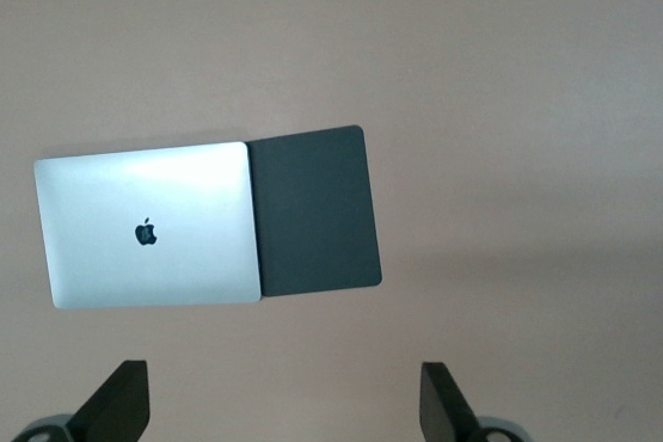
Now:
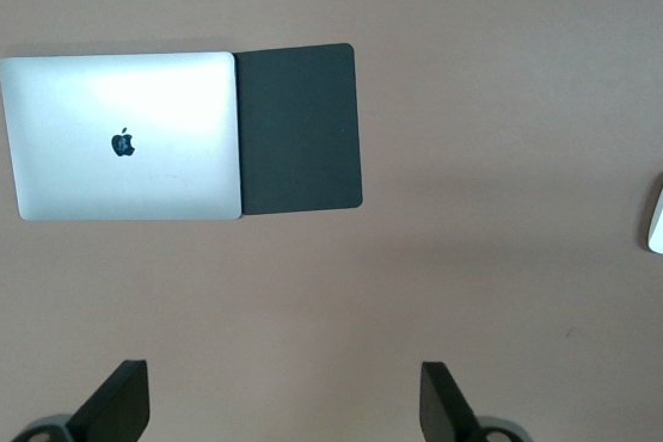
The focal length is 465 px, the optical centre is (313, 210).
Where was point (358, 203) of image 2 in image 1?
[378, 281]
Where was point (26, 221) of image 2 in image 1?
[60, 310]
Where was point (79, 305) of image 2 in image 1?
hidden
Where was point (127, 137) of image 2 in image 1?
[149, 227]
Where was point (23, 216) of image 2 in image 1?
[56, 305]
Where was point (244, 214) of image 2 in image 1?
[264, 296]
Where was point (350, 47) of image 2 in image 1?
[359, 128]
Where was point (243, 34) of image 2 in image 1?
[255, 123]
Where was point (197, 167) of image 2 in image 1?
[216, 253]
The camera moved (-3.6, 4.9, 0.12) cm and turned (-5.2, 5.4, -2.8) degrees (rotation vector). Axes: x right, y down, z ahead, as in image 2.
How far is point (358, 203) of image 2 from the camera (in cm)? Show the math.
In image 1: (378, 281)
Lens distortion: small
With the camera's turn undone = (378, 281) rotated by (5.2, -5.4, 2.8) degrees = (331, 240)
Parallax in y = 240 − 203 = 37 px
Pixels from centre = 240 − 210 = 30 px
Depth = (focal length × move down − pixels from centre × move ahead) / parallax = (465 × 4.9 − 30 × 0.12) / 37 = (2278.5 − 3.6) / 37 = 2274.9 / 37 = 61.5 cm
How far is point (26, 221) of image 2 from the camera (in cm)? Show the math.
In image 1: (60, 310)
Lens distortion: small
With the camera's turn undone = (60, 310) rotated by (5.2, -5.4, 2.8) degrees = (0, 257)
Parallax in y = 257 − 221 = 36 px
Pixels from centre = 257 − 210 = 47 px
Depth = (focal length × move down − pixels from centre × move ahead) / parallax = (465 × 4.9 − 47 × 0.12) / 36 = (2278.5 − 5.64) / 36 = 2272.86 / 36 = 63.1 cm
